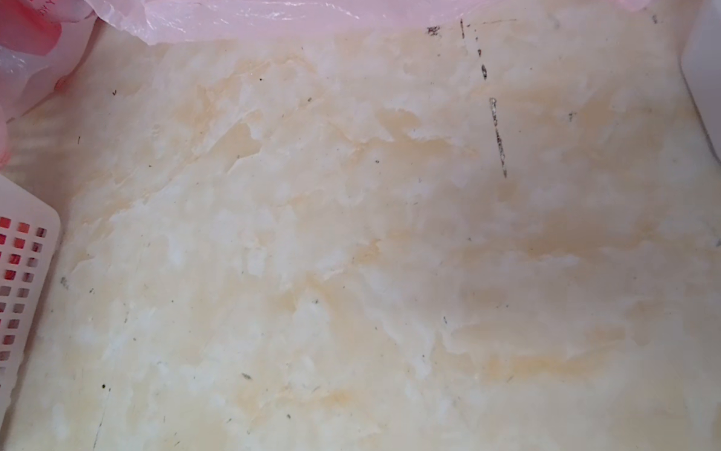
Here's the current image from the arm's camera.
How far does the camera sit from the spot at pixel x=413, y=352?

The spot at pixel x=413, y=352 sits about 20.1cm away.

Can you tell me which is farther away, the spot at pixel x=291, y=130 or the spot at pixel x=316, y=347?

Looks like the spot at pixel x=291, y=130.

How far would I have to move to get from the spot at pixel x=100, y=262 to the spot at pixel x=291, y=130 in a straight line?

17.1cm

Please give distance of the spot at pixel x=114, y=348 from the spot at pixel x=316, y=347.

They're about 15.2cm apart.

What depth does the camera see the spot at pixel x=114, y=348 at?

26.9cm.

